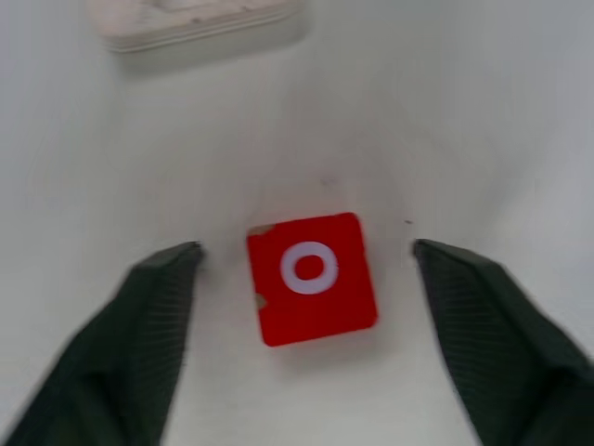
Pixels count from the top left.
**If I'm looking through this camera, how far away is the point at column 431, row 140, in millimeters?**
Around 118 millimeters

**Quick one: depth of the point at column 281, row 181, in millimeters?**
Around 114 millimeters

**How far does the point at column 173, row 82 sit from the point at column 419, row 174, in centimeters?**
Around 8.2 centimeters

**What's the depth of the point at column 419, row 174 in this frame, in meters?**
Around 0.116 meters

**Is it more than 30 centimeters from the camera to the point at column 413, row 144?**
Nope

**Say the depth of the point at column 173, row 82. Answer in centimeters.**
Around 11.2 centimeters

